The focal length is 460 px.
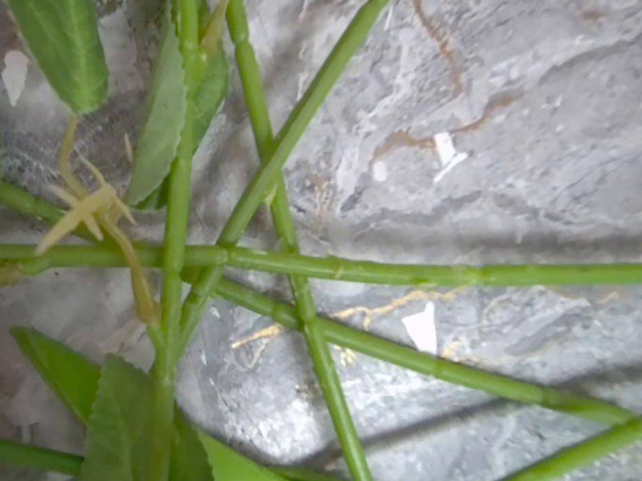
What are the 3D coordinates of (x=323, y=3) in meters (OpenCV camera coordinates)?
(-0.001, -0.059, 0.129)

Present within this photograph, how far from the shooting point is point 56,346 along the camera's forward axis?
0.106 m

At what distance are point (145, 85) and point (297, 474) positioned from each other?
109 millimetres

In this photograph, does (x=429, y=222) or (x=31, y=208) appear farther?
(x=429, y=222)

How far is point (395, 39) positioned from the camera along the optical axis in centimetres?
13.7

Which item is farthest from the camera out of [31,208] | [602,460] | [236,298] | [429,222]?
[602,460]

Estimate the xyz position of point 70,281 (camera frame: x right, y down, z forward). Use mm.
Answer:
(-65, 10, 107)

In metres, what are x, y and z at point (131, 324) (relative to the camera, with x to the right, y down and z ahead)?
(-0.050, 0.021, 0.114)

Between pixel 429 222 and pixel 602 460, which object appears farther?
pixel 602 460

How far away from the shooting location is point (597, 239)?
0.541ft

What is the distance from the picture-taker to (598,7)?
159 millimetres

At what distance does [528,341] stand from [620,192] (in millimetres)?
48

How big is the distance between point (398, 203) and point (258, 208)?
0.040 metres

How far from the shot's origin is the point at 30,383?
0.105 meters

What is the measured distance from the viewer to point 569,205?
160 millimetres

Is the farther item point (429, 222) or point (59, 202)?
point (429, 222)

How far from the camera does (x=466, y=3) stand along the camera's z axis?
14.4cm

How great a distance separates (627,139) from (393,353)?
91 mm

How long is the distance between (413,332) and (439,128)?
5.4cm

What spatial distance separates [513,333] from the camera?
15.7cm

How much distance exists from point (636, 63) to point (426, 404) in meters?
0.109

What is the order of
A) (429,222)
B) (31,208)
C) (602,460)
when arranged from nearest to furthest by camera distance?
(31,208)
(429,222)
(602,460)

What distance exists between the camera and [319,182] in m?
0.132
